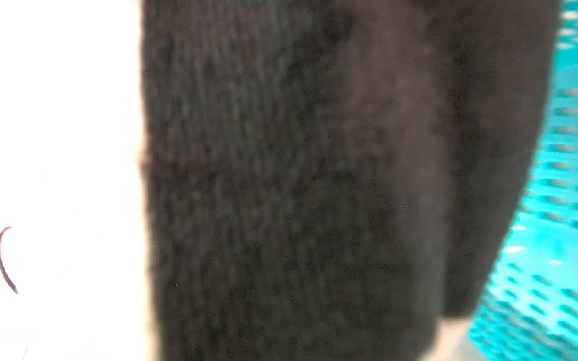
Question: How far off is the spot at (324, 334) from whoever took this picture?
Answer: 6.4 centimetres

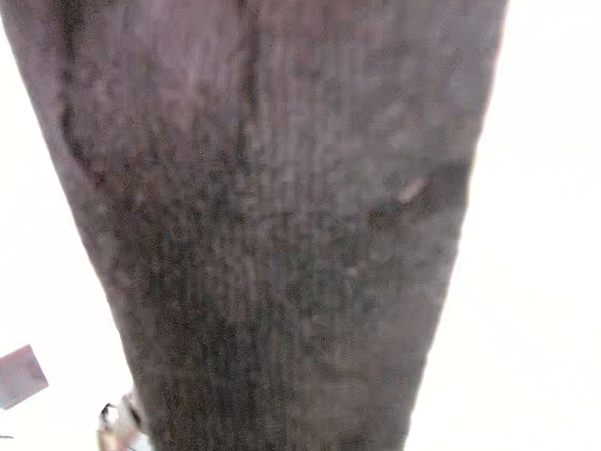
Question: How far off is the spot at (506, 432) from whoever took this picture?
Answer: 24.3 centimetres

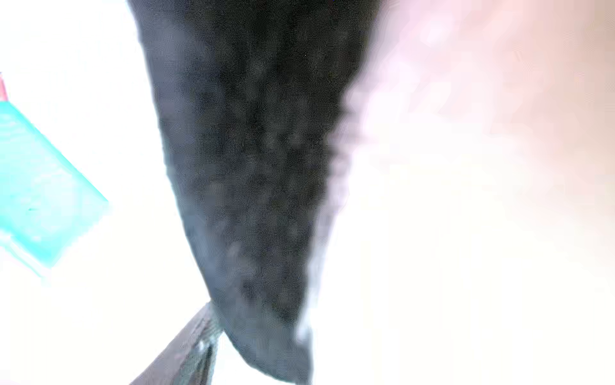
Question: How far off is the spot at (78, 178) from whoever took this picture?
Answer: 32.1 centimetres

